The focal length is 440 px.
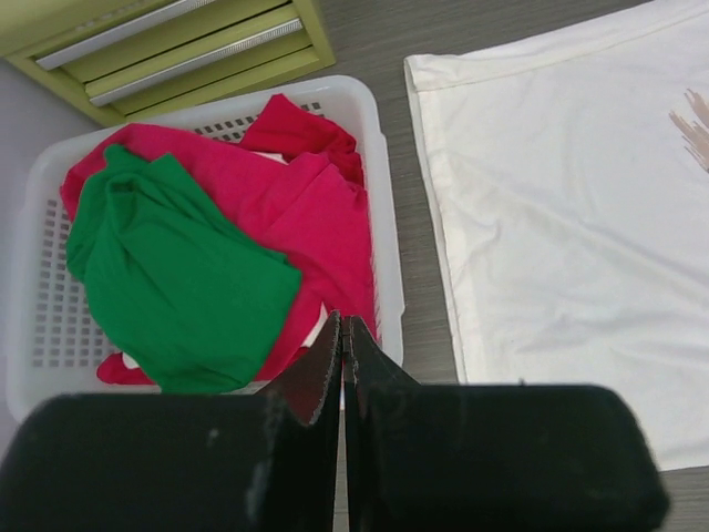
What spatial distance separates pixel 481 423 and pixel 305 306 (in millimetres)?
327

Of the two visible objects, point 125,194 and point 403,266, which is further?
point 403,266

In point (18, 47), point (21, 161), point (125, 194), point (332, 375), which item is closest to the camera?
point (332, 375)

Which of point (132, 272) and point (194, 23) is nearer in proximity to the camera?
point (132, 272)

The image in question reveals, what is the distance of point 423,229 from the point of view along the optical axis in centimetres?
42.1

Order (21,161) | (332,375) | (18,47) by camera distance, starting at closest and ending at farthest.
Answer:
(332,375)
(18,47)
(21,161)

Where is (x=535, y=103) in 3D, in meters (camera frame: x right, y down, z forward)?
(0.175, -0.160, 0.419)

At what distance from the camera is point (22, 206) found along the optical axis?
421mm

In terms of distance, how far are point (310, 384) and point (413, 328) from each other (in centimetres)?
32.6

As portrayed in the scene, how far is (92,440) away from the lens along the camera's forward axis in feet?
0.10

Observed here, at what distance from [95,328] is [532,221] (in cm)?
44.4

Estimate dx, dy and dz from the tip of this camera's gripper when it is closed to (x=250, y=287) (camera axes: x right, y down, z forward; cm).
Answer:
(-7.7, -0.3, 18.6)

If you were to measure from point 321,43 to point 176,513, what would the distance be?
49.1cm

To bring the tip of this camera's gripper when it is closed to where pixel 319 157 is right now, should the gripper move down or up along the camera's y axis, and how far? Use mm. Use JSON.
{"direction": "up", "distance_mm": 107}

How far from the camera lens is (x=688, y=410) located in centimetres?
33.9

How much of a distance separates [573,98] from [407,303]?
0.827 feet

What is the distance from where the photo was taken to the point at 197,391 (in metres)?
0.35

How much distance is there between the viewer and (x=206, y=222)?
1.140ft

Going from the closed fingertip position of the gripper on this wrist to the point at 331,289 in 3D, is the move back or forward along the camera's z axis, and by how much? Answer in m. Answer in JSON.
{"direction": "forward", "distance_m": 0.201}

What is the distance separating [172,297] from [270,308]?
88 mm

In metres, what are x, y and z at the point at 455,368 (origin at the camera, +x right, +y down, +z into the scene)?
(0.089, 0.089, 0.387)

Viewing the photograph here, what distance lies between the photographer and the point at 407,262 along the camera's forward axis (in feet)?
1.37

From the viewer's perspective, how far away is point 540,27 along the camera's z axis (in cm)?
43.9

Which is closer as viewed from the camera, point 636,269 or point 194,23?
point 636,269

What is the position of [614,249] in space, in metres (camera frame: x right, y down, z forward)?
(0.225, -0.016, 0.375)

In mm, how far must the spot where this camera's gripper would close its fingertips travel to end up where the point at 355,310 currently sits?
200

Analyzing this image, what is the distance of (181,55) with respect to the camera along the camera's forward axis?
1.417 feet
